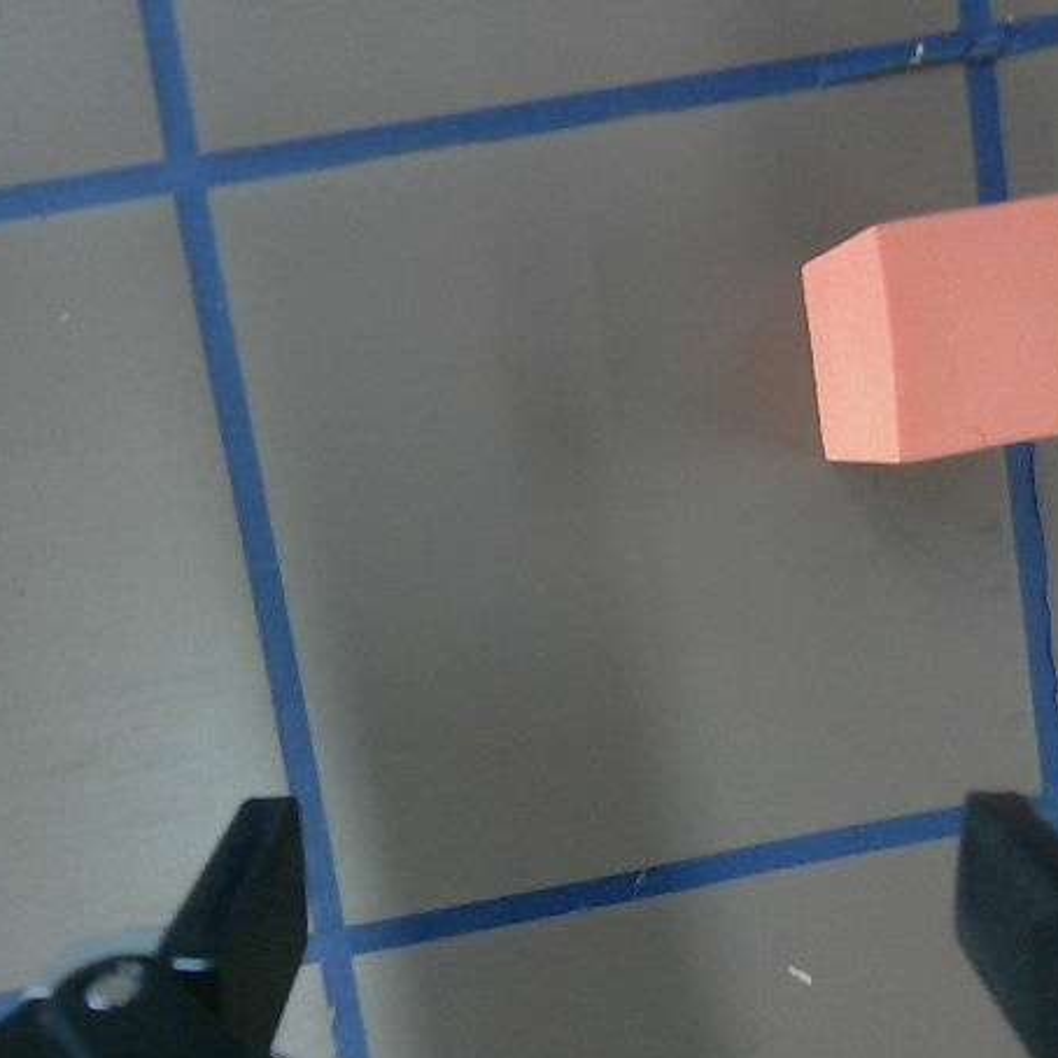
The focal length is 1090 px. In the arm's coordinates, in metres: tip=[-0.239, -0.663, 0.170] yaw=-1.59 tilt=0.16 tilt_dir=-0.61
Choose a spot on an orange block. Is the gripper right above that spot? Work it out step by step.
Orange block: at (963, 320)
Going straight down, the gripper lands at: (550, 635)
Gap right in the picture ≈ 0.103 m
Gap up in the picture ≈ 0.089 m
Picture right, in the arm's axes = (cos(yaw), sin(yaw)) = (cos(-1.59), sin(-1.59)) = (-0.019, -1.000)
Picture up, in the arm's axes = (-sin(yaw), cos(yaw)) = (1.000, -0.019)
Move = gap right × picture right + gap up × picture up = 0.103 × (-0.019, -1.000) + 0.089 × (1.000, -0.019) = (0.087, -0.105) m
New position = tip + move = (-0.239, -0.663) + (0.087, -0.105) = (-0.152, -0.768) m
Length of the move = √(0.087² + (-0.105)²) = 0.136 m
Lined up (within 0.02 m)? 0.136 ≥ 0.02, so no
